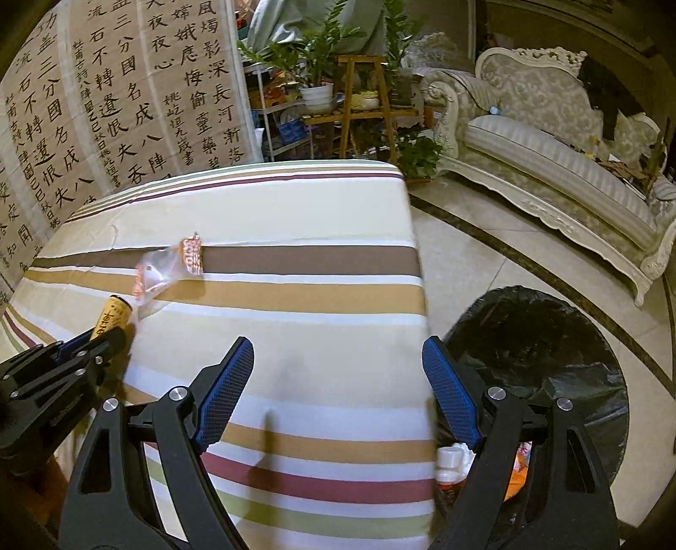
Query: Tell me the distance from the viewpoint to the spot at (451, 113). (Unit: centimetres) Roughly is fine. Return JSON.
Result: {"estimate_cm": 115}
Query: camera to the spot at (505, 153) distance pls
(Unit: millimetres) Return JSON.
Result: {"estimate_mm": 1036}
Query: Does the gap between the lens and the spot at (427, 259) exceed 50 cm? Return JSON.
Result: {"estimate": true}
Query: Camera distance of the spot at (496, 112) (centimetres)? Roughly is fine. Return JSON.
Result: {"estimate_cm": 124}
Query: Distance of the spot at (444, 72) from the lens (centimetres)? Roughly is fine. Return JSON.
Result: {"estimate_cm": 104}
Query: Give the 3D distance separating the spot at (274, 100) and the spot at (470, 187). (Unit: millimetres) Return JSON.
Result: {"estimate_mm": 1238}
